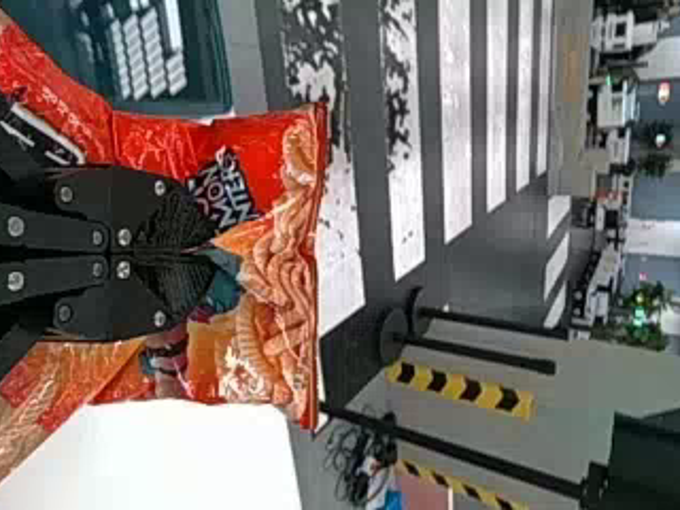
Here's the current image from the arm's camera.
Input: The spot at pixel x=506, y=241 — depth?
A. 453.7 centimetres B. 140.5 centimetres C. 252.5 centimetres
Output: A.
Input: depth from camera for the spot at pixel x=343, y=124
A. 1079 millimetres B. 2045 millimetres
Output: B.
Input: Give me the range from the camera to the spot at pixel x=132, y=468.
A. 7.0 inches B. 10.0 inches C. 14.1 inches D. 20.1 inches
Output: D.
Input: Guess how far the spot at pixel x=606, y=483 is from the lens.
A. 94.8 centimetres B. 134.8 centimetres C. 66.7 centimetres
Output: B.
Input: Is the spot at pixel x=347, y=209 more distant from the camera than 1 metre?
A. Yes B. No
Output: A.
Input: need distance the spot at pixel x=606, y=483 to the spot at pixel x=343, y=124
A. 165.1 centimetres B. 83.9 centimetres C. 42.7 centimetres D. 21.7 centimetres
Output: A.
